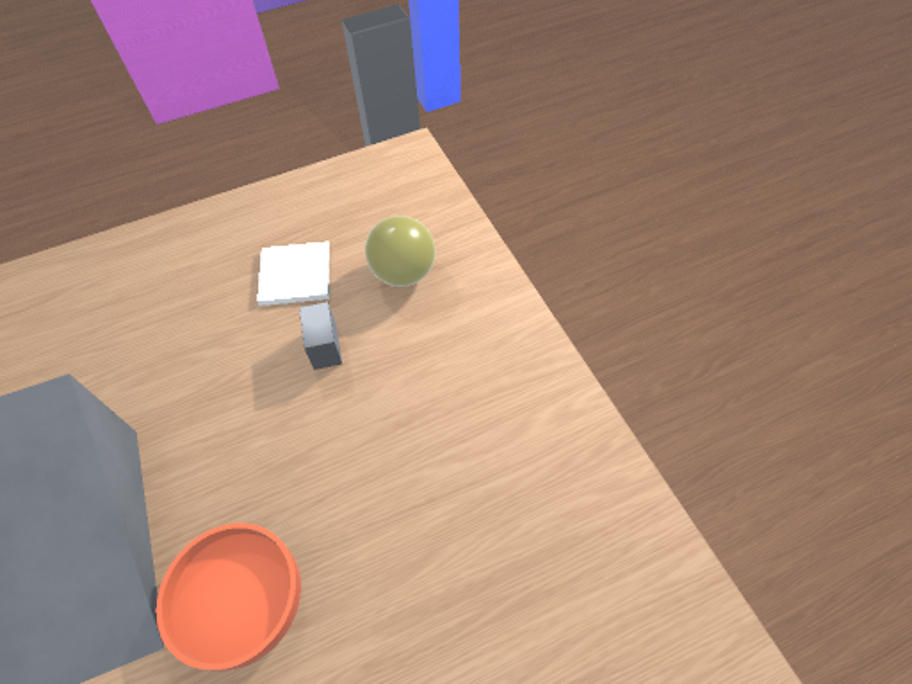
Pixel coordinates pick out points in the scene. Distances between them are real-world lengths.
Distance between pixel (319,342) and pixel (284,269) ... 123 millimeters
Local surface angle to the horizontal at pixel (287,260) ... 0 deg
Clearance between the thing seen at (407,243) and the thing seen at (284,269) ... 45 millimeters
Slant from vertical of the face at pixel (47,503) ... 61 deg
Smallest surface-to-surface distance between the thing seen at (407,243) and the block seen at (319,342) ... 53 millimeters
